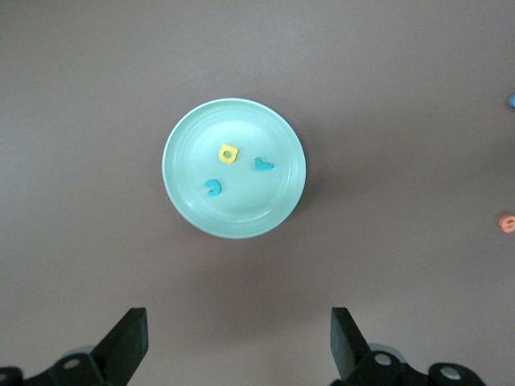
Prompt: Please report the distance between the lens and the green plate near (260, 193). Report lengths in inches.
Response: approx. 18in

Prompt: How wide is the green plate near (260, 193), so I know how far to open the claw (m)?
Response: approx. 0.20m

